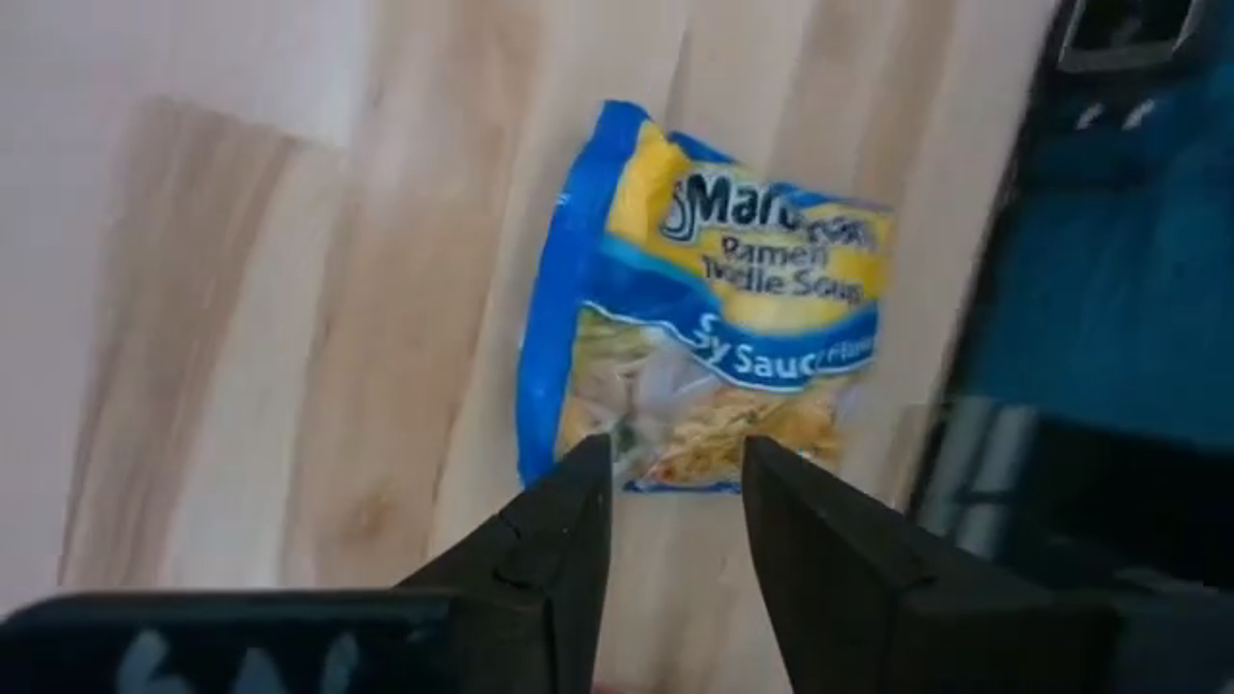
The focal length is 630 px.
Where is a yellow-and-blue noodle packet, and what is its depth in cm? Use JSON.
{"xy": [704, 315], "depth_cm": 18.6}
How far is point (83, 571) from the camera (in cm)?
15.0
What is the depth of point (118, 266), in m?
0.140
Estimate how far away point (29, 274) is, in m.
0.132
